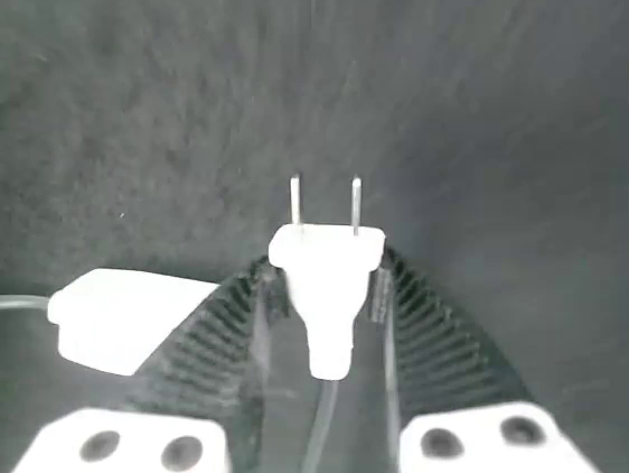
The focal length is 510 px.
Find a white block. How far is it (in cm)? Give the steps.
Location: (116, 316)
Edge pixels: (119, 374), (136, 272)
Size in pixels = sqrt((136 - 119)^2 + (374 - 272)^2) = 103 px
Actual size: about 3.4 cm
Distance = focal length * actual size / size in pixels = 510 * 3.4 / 103 = 16.8 cm
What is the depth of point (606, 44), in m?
0.145
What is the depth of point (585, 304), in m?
0.169
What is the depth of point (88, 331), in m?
0.162
